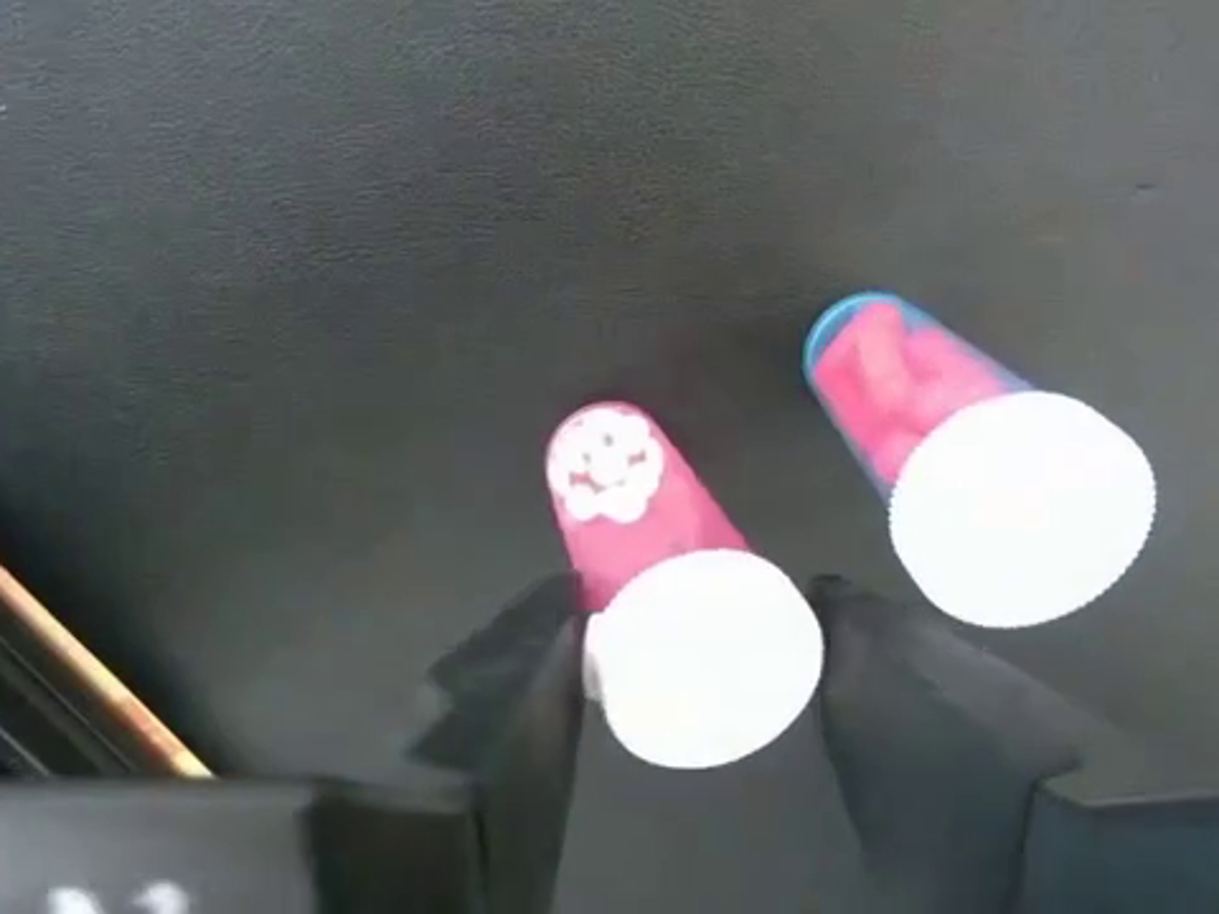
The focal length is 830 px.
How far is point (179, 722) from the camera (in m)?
0.171
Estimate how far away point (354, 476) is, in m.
0.151
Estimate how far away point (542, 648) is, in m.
0.081
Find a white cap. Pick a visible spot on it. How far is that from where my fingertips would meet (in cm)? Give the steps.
Where the fingertips would meet: pixel (700, 608), depth ~ 11.0 cm
White cap: pixel (1019, 506), depth ~ 8.9 cm
Ahead = object depth - fingertip depth = 8.9 - 11.0 = -2.1 cm
Right of the fingertips ~ 3.3 cm
Down from the fingertips ~ -1.5 cm
Straight-line distance = sqrt(ahead**2 + right**2 + down**2) = sqrt((-2.1)**2 + 3.3**2 + (-1.5)**2) = 4.2 cm
